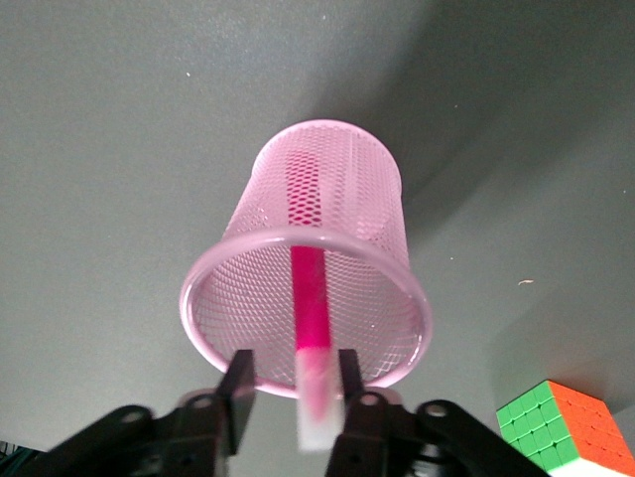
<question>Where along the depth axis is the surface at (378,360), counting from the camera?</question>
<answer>Estimated at 0.160 m.</answer>
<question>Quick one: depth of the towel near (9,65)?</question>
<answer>I don't see the towel anywhere in the frame.</answer>
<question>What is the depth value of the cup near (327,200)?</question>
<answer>It's 0.134 m away.</answer>
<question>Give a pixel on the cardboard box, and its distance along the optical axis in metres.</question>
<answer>I'd need a view that shows the cardboard box, and this one doesn't.</answer>
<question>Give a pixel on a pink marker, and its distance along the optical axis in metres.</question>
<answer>(311,297), 0.150 m</answer>
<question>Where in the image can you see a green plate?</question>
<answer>There isn't a green plate in this view.</answer>
